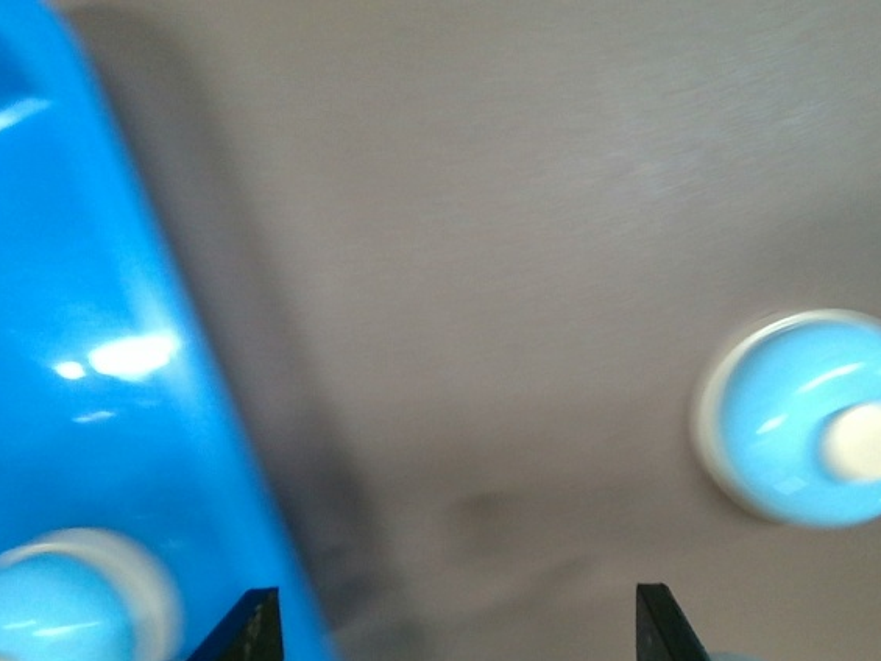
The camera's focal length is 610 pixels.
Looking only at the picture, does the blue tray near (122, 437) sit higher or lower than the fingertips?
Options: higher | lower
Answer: higher
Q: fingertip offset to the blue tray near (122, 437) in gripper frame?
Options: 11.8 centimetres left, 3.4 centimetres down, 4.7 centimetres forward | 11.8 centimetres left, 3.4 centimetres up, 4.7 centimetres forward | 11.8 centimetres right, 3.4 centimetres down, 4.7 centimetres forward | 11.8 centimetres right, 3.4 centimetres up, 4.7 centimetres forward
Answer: 11.8 centimetres left, 3.4 centimetres up, 4.7 centimetres forward
